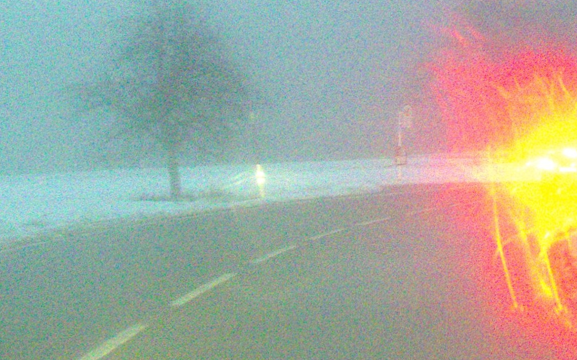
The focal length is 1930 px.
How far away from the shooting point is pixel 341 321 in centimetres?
1596

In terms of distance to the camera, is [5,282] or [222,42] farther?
[222,42]

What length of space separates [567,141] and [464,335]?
39879 millimetres

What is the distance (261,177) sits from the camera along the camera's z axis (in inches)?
1899

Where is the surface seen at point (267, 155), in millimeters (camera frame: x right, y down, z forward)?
(-524, -613, 48167)

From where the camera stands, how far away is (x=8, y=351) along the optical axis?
1320 centimetres

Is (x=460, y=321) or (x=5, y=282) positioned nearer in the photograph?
(x=460, y=321)

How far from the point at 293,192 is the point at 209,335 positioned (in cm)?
3338

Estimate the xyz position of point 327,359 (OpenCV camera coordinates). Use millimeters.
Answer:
(268, 1239, 13359)

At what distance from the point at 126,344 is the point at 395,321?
3.15 metres

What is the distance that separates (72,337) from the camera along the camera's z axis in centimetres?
1436

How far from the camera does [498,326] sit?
15.8 meters

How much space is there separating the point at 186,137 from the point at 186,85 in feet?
7.29

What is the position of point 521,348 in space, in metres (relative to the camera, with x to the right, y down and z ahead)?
(1.73, 1.25, 14.28)

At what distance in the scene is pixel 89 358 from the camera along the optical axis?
12.8m

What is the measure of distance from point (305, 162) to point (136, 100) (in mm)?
13130

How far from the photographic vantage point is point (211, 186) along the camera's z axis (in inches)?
2381

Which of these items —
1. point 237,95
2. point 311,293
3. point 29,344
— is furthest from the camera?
point 237,95

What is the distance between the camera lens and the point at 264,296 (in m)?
17.7

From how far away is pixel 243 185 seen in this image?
48.3m

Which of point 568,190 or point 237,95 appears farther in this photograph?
point 237,95

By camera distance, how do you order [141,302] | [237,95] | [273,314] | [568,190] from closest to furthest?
[273,314] → [141,302] → [568,190] → [237,95]

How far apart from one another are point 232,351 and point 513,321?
3.90 metres
